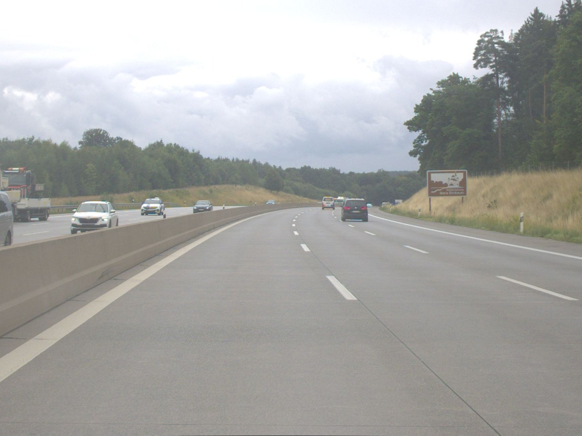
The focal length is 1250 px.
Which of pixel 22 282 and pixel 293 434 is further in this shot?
pixel 22 282

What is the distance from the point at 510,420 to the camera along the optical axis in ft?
29.1

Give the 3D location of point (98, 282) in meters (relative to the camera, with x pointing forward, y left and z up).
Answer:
(20.43, 3.17, -1.05)

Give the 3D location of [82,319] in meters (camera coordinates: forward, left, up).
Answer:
(15.62, 2.62, -1.26)

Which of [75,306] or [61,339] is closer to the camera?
[61,339]

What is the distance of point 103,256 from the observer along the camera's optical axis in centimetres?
2177

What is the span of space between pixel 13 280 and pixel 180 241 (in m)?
24.4

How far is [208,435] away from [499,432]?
1.96m

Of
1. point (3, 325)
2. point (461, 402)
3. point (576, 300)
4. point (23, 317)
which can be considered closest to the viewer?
point (461, 402)

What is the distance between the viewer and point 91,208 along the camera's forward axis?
58664 millimetres

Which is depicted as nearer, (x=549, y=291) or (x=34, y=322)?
(x=34, y=322)

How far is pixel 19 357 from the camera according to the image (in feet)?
38.7

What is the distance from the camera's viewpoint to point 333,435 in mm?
8114

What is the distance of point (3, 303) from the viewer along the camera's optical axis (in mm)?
13367

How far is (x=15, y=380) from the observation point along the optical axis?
10416 mm

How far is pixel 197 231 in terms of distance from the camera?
148 feet

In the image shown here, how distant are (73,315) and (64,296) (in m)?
0.98

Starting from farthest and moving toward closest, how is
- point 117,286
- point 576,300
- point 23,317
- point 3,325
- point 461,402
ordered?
point 117,286 → point 576,300 → point 23,317 → point 3,325 → point 461,402

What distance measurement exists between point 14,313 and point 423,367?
15.9 ft

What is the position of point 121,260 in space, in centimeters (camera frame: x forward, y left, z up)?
(2392, 326, -81)

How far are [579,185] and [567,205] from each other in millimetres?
6229

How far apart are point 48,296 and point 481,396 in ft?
25.2

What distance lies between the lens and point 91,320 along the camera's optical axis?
15.5 m
